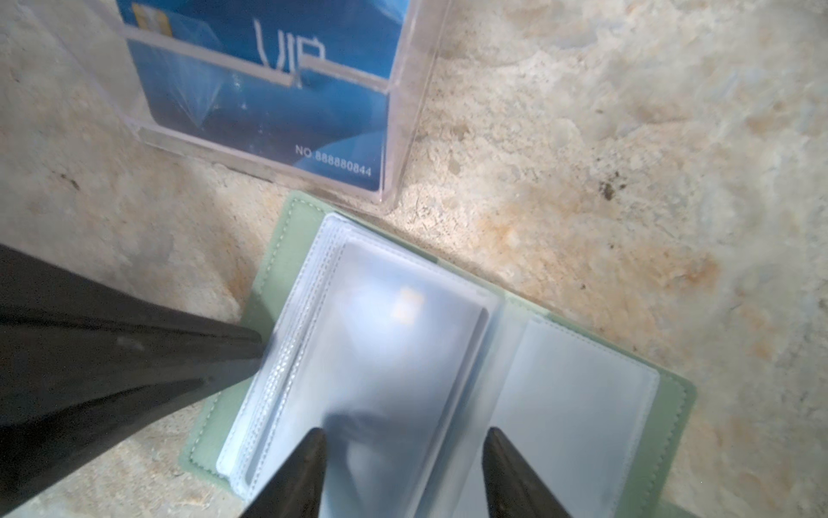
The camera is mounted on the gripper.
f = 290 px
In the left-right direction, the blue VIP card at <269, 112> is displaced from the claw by 0.039 m to the left.
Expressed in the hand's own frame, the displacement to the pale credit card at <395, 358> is 0.000 m to the left, 0.021 m up and 0.014 m forward.
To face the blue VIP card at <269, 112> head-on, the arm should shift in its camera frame up.
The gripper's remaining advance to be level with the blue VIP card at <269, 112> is 0.043 m.
